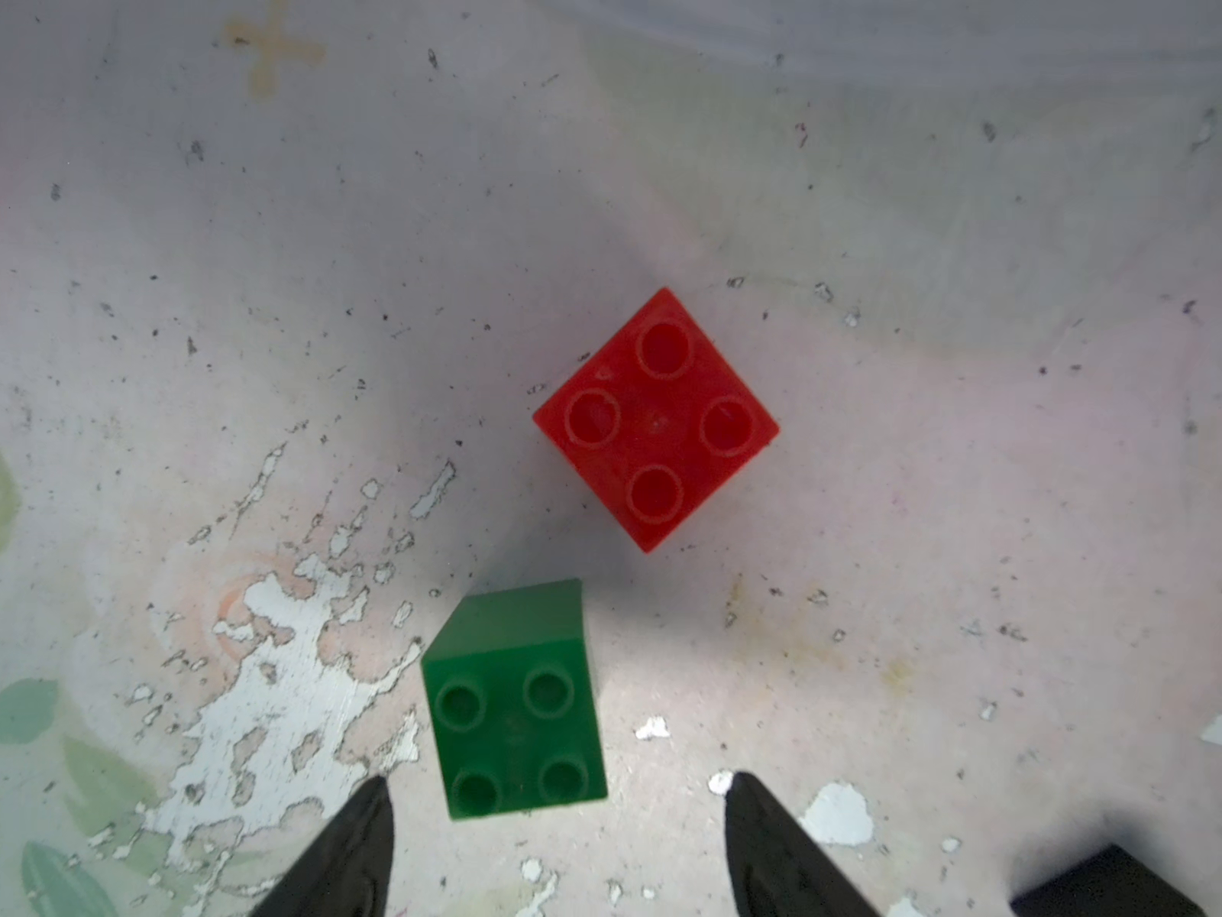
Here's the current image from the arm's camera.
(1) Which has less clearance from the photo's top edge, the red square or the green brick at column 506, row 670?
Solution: the red square
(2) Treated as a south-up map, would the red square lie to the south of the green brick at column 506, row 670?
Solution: yes
